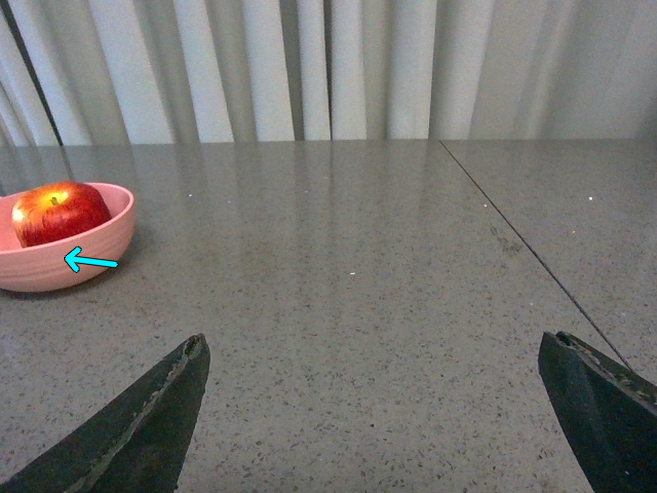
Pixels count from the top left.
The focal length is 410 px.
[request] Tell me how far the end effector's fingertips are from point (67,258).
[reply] 26.5 cm
